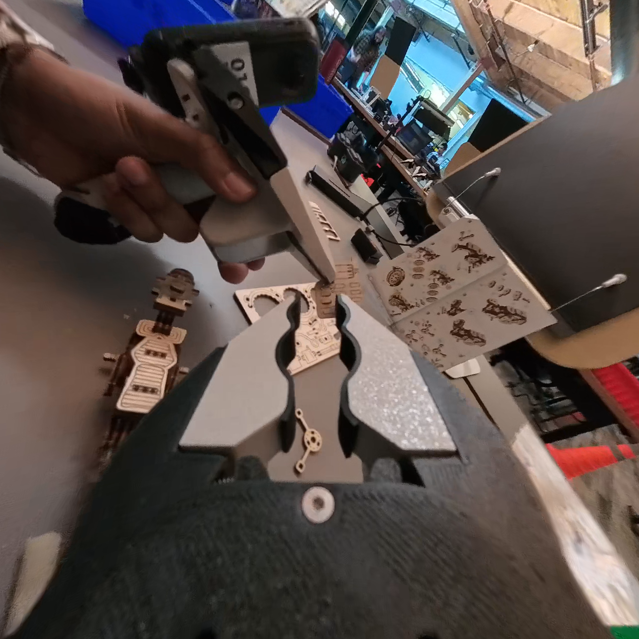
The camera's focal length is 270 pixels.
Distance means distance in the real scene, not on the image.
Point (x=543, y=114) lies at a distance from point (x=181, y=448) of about 289 in.
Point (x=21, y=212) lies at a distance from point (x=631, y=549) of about 167 in.
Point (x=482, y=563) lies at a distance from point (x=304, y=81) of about 11 in.
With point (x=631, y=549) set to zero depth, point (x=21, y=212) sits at -87 in.
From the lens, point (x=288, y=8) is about 38 in away.
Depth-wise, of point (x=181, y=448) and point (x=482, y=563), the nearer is point (x=482, y=563).
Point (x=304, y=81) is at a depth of 8 in.
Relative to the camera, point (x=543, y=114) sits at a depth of 192 in.
